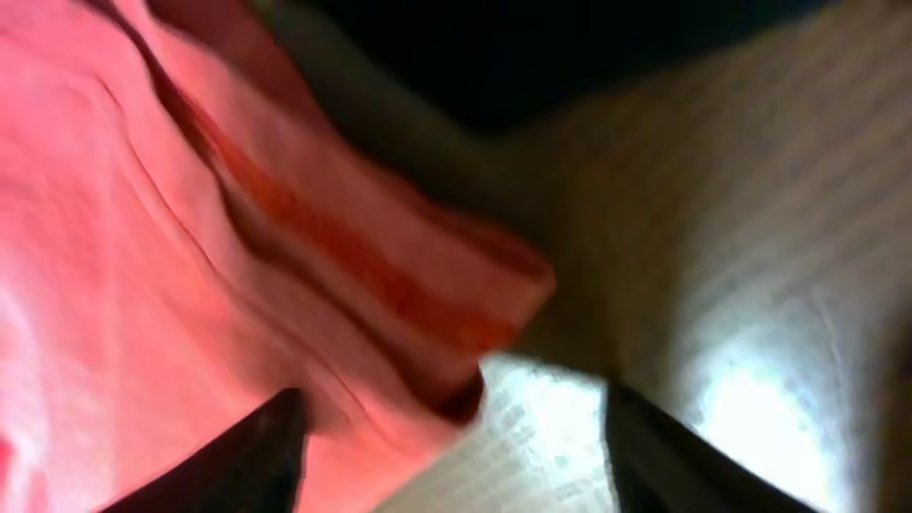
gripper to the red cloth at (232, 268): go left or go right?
left
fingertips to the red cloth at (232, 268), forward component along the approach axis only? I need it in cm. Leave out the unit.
1.9
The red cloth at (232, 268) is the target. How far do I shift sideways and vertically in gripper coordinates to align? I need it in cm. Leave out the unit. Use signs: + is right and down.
-4.8, -2.6
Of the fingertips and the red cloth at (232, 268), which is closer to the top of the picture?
the red cloth at (232, 268)
